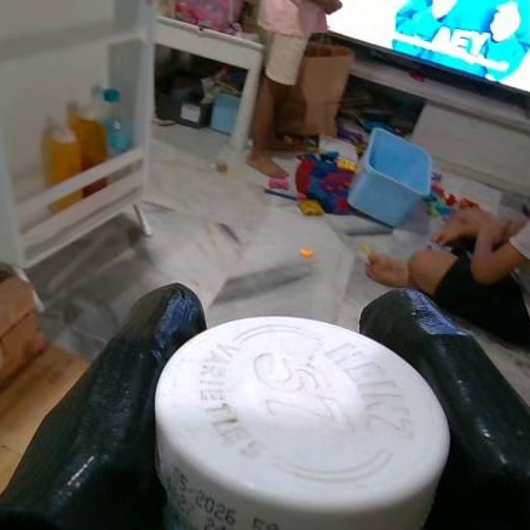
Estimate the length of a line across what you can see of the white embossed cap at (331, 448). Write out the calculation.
Actual size ≈ 3.5 cm
Edges: (156, 448), (449, 448)
Size in pixels = 449 − 156 = 293 px
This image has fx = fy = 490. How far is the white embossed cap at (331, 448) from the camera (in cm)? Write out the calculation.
Depth = focal length × actual size / size in pixels = 490 × 3.5 / 293 = 5.9 cm
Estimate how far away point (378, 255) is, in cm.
144.4
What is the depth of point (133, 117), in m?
0.948
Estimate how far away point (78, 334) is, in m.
1.091
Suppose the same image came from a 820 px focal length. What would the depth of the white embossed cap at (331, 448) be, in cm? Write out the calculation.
Depth = focal length × actual size / size in pixels = 820 × 3.5 / 293 = 9.8 cm
